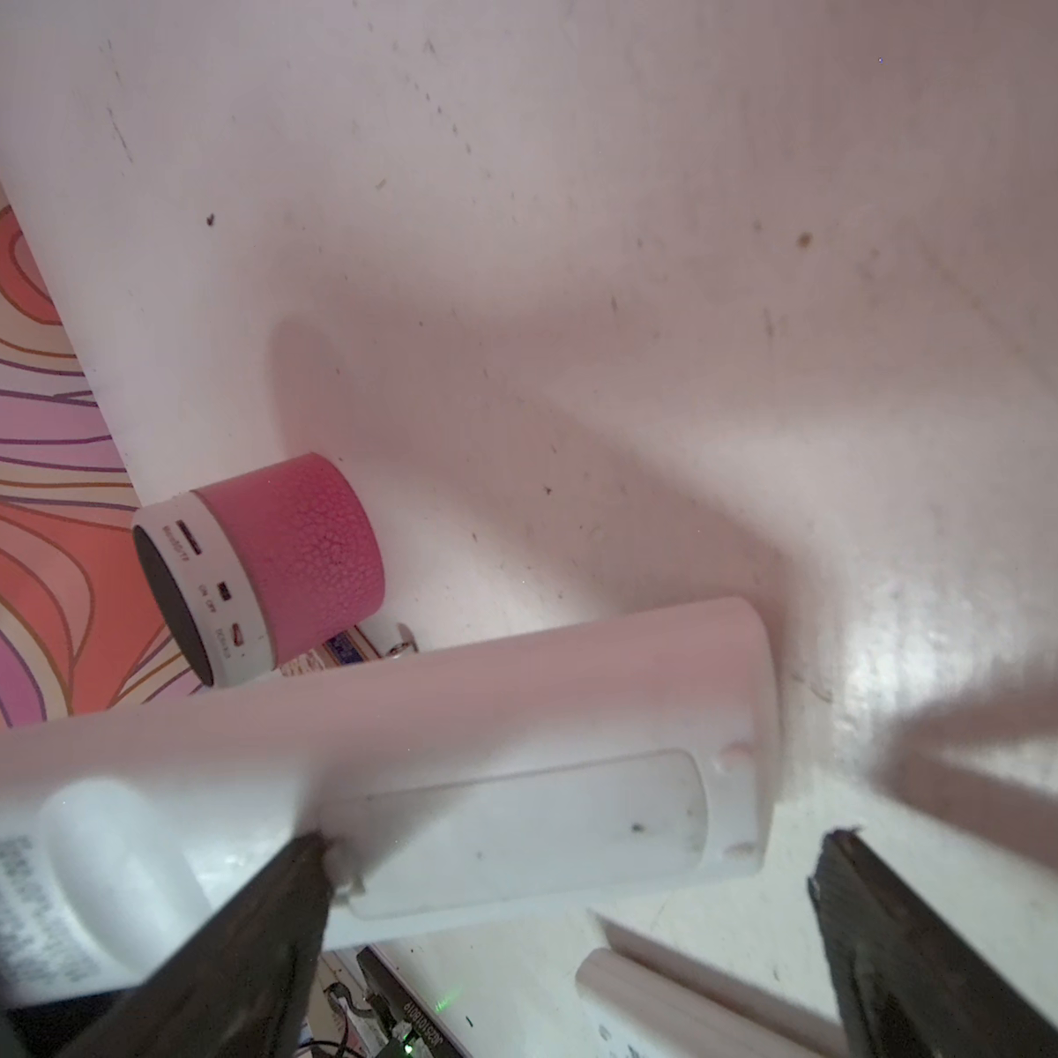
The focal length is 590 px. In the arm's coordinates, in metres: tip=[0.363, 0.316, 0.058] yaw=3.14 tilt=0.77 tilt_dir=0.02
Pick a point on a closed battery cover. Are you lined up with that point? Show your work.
Closed battery cover: pixel (520, 825)
Spot straight below the gripper: (566, 866)
Error right in the picture ≈ -0.006 m
Error up in the picture ≈ 0.007 m
Picture right, in the arm's axes = (cos(yaw), sin(yaw)) = (cos(3.14), sin(3.14)) = (-1.000, 0.002)
Picture up, in the arm's axes = (-sin(yaw), cos(yaw)) = (-0.002, -1.000)
Move = error right * picture right + error up * picture up = -0.006 * (-1.000, 0.002) + 0.007 * (-0.002, -1.000) = (0.006, -0.007) m
New position = tip + move = (0.363, 0.316) + (0.006, -0.007) = (0.369, 0.309) m
Distance to move = sqrt(0.006^2 + (-0.007)^2) = 0.009 m
Lined up (within 0.02 m)? 0.009 < 0.02, so yes
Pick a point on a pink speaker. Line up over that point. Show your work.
Pink speaker: pixel (263, 567)
Spot straight below the gripper: (566, 866)
Error right in the picture ≈ -0.131 m
Error up in the picture ≈ -0.004 m
Picture right, in the arm's axes = (cos(yaw), sin(yaw)) = (cos(3.14), sin(3.14)) = (-1.000, 0.002)
Picture up, in the arm's axes = (-sin(yaw), cos(yaw)) = (-0.002, -1.000)
Move = error right * picture right + error up * picture up = -0.131 * (-1.000, 0.002) + (-0.004) * (-0.002, -1.000) = (0.131, 0.004) m
New position = tip + move = (0.363, 0.316) + (0.131, 0.004) = (0.494, 0.320) m
Distance to move = sqrt(0.131^2 + 0.004^2) = 0.131 m
Lined up already (within 0.02 m)? 0.131 >= 0.02, so no
